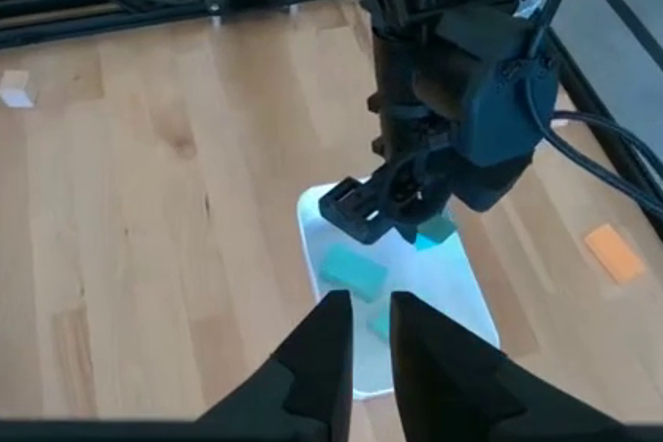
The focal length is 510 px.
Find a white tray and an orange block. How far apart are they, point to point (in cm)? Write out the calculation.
White tray: at (429, 273), depth ~ 53.8 cm
Orange block: at (611, 251), depth ~ 56.4 cm
Gap in the image plane ~ 21.1 cm
Depth gap = 56.4 - 53.8 = 2.6 cm
Straight-line distance = sqrt(gap in the image plane**2 + depth gap**2) = sqrt(21.1**2 + 2.6**2) = 21.3 cm
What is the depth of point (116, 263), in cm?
53.4
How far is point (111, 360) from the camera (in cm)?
49.1
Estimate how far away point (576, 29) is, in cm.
201.7
